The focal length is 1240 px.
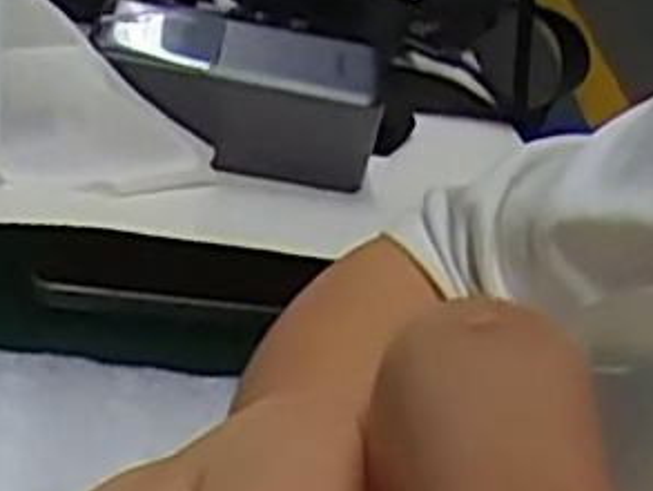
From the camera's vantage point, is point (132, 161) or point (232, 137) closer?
point (132, 161)

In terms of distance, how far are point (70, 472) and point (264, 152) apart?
21.0 cm

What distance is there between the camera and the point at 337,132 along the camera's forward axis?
0.553 metres

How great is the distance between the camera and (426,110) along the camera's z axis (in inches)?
25.03

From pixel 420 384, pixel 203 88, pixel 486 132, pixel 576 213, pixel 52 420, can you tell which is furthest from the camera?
pixel 486 132

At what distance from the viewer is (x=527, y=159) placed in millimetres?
372

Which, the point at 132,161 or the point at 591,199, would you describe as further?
the point at 132,161

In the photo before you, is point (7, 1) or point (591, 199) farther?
point (7, 1)

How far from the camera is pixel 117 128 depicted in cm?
51.0

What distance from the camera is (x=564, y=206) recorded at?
12.68 inches

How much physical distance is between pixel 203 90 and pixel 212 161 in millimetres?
33

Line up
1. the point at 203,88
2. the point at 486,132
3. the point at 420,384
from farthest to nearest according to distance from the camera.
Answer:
the point at 486,132, the point at 203,88, the point at 420,384

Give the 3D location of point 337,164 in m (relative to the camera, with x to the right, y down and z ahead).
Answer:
(0.005, -0.036, 0.562)

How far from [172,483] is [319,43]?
43.2 cm

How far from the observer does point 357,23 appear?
625 millimetres

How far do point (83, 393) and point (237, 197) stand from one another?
0.149 meters

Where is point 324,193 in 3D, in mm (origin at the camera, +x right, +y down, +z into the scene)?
(-1, -24, 564)

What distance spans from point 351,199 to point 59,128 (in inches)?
5.68

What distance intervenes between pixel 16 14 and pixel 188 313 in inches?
5.42

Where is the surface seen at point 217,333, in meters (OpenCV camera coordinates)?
(-0.042, 0.034, 0.474)

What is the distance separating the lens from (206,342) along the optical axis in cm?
47.5

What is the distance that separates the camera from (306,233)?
0.563 m

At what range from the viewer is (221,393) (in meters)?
0.434
